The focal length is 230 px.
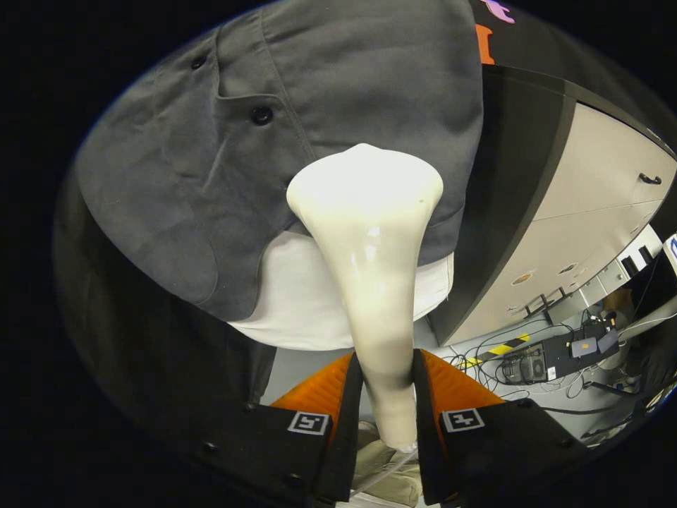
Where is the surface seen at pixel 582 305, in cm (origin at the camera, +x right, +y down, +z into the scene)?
(94.4, 23.2, 50.0)

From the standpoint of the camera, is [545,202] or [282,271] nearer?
[545,202]

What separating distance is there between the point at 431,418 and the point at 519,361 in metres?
1.02

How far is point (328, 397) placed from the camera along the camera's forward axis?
0.09m

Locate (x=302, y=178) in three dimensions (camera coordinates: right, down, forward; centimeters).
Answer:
(-2.6, -5.8, 14.8)

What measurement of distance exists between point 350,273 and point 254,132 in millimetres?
130

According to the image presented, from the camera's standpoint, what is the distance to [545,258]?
225mm

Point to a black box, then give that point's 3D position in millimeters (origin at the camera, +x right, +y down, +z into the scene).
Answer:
(550, 356), at (721, 422, 471)

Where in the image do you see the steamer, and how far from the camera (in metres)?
(370, 268), 0.125 metres

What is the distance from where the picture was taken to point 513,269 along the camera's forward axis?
0.24m

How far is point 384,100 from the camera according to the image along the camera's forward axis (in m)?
0.12

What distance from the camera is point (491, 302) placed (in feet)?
1.16

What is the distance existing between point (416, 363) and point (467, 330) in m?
0.56

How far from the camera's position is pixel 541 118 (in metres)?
0.08

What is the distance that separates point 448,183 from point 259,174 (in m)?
0.15

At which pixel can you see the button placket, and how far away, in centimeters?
(261, 115), 12.7 centimeters

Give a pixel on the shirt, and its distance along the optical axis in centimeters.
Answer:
(296,127), 13.7 centimeters

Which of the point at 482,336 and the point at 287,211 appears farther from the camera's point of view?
the point at 482,336

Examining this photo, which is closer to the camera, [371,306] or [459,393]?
[459,393]

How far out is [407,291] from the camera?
0.410ft

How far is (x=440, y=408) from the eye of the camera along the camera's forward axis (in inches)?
2.70
